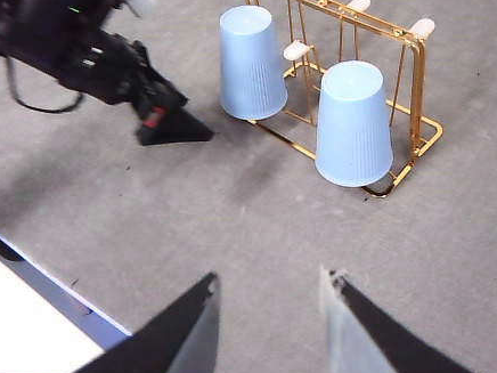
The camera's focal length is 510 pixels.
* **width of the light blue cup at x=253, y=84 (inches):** 2.4
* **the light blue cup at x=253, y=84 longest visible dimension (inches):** 4.6
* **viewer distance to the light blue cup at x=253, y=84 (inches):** 21.3
